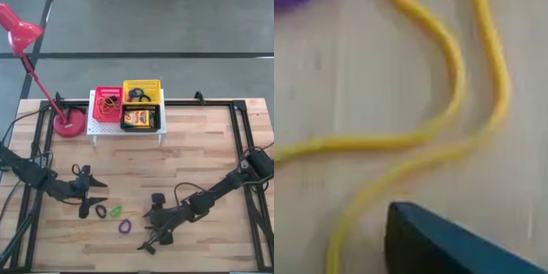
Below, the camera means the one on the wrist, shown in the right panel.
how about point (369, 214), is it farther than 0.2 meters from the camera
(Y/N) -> N
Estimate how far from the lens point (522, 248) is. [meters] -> It's roughly 0.123 meters from the lens.
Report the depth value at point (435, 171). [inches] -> I'd estimate 5.0 inches.
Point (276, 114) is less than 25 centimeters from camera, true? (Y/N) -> Y
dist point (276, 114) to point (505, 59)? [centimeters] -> Straight line: 5.3 centimeters.
